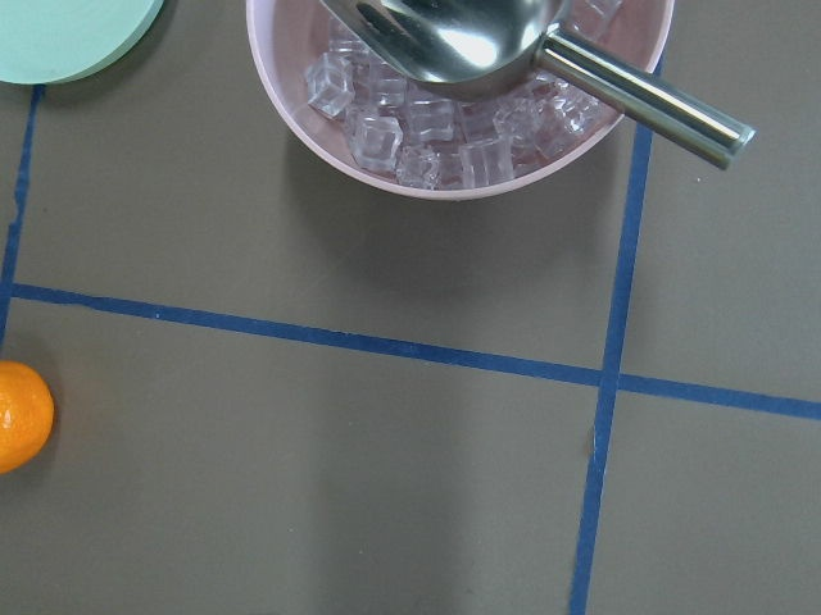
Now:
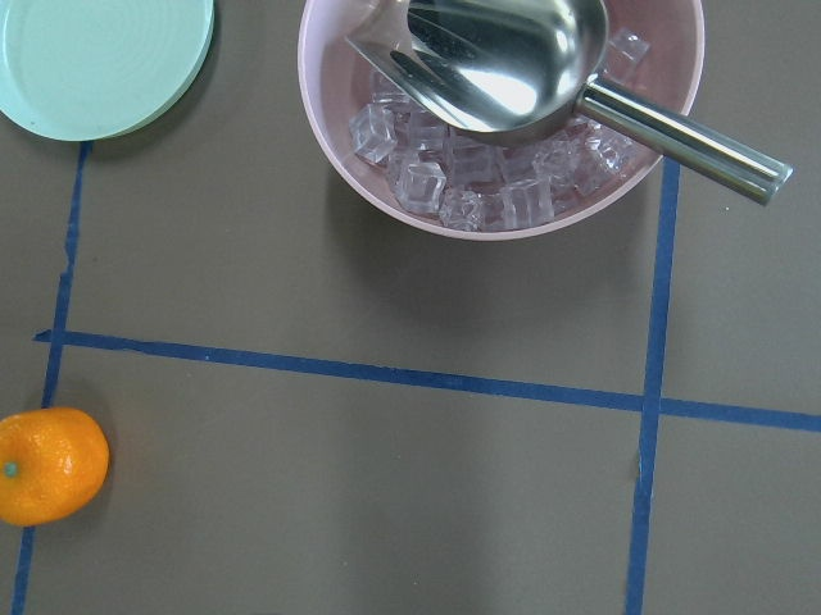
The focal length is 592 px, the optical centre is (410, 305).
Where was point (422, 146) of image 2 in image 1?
[383, 101]
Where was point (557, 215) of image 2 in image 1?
[517, 178]
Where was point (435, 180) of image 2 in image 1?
[393, 135]
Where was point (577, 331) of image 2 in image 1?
[538, 301]
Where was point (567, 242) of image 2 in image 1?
[532, 209]
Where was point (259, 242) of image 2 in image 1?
[214, 198]
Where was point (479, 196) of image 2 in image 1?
[437, 155]
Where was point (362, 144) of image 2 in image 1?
[316, 95]
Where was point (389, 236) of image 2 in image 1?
[348, 196]
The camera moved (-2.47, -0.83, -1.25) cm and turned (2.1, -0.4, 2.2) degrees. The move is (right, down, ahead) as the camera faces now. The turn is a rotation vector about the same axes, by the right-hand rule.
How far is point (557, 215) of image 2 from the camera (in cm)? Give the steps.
In image 1: (517, 178)
Lens distortion: small
With the camera's turn undone = (517, 178) rotated by (-2.1, 0.4, -2.2) degrees = (516, 196)
Parallax in x = 516 - 557 = -41 px
Pixels from centre = 516 - 410 = 106 px
Depth = (focal length * move right - pixels from centre * move ahead) / parallax = (592 * (-2.47) - 106 * (-1.25)) / (-41) = (-1462.24 - (-132.5)) / (-41) = -1329.74 / (-41) = 32.4 cm
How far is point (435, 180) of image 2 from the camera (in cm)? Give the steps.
In image 1: (393, 135)
Lens distortion: small
With the camera's turn undone = (393, 135) rotated by (-2.1, 0.4, -2.2) degrees = (391, 159)
Parallax in x = 391 - 435 = -44 px
Pixels from centre = 391 - 410 = -19 px
Depth = (focal length * move right - pixels from centre * move ahead) / parallax = (592 * (-2.47) - (-19) * (-1.25)) / (-44) = (-1462.24 - 23.75) / (-44) = -1485.99 / (-44) = 33.8 cm
